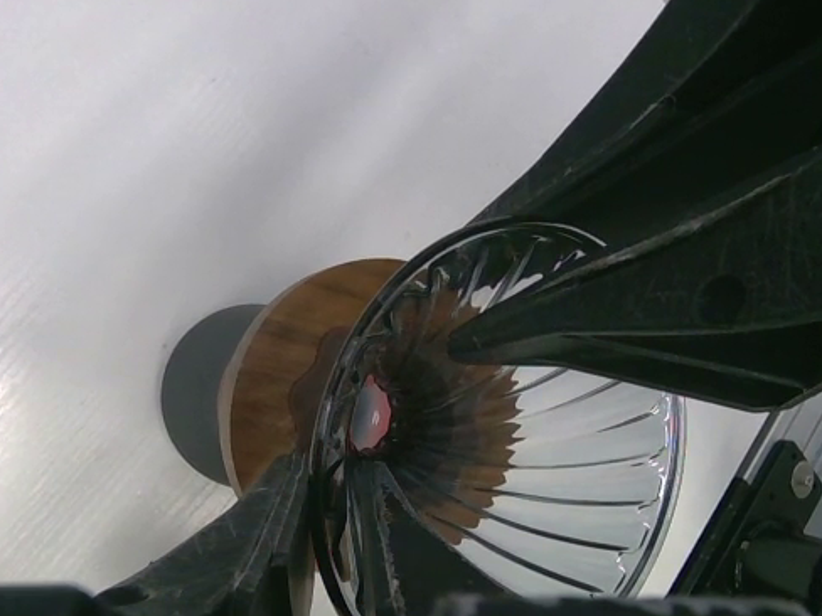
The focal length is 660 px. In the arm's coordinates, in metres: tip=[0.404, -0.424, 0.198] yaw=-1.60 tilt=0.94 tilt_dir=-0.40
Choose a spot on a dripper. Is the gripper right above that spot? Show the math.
Dripper: at (556, 440)
Going straight down, the gripper lands at: (280, 446)
Offset right in the image ≈ 0.071 m
Offset up in the image ≈ 0.002 m
Image right, in the arm's axes = (cos(yaw), sin(yaw)) = (cos(-1.60), sin(-1.60)) = (-0.029, -1.000)
Image up, in the arm's axes = (-sin(yaw), cos(yaw)) = (1.000, -0.029)
Move = offset right * image right + offset up * image up = 0.071 * (-0.029, -1.000) + 0.002 * (1.000, -0.029) = (0.000, -0.071) m
New position = tip + move = (0.404, -0.424) + (0.000, -0.071) = (0.404, -0.495) m
Length of the move = sqrt(0.000^2 + (-0.071)^2) = 0.071 m
Lined up (within 0.02 m)? 0.071 >= 0.02, so no
